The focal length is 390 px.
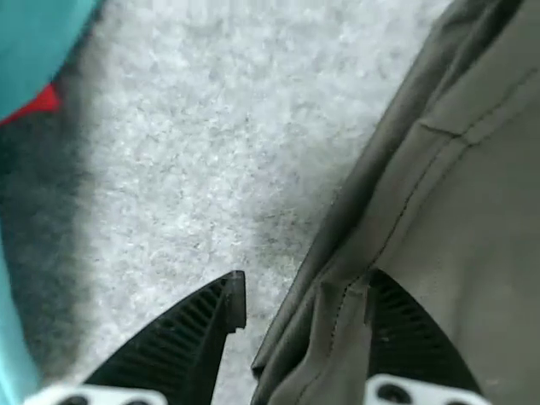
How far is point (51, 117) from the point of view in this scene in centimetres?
10.9

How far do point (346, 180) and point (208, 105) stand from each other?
47 mm

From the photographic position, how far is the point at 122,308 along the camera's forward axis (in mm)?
144

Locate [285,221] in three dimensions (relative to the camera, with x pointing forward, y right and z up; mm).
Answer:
(126, 5, -6)

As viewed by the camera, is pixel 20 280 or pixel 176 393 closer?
pixel 176 393

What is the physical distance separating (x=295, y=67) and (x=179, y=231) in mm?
63

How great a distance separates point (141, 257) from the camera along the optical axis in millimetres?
133

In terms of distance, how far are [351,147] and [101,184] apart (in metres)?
0.077

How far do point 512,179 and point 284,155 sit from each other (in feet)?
0.217

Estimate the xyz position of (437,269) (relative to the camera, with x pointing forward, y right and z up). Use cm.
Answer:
(12.4, 5.2, -2.1)

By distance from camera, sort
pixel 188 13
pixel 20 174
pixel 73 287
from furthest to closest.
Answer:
pixel 73 287, pixel 20 174, pixel 188 13

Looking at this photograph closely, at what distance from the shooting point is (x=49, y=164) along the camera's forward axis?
116mm

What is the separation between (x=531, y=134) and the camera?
4.23 inches

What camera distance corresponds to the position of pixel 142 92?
10.7cm

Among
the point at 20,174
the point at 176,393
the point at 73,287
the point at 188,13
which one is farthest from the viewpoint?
the point at 73,287

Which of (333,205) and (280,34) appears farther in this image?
(333,205)

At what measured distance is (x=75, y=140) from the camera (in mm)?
113

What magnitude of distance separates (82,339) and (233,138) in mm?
104

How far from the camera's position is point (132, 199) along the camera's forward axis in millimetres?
122

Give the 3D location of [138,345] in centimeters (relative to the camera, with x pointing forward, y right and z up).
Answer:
(8.7, -2.9, -3.2)

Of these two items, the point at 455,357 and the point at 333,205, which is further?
the point at 333,205

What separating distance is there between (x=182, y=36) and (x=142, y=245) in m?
0.068

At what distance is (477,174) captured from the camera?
11.4 cm
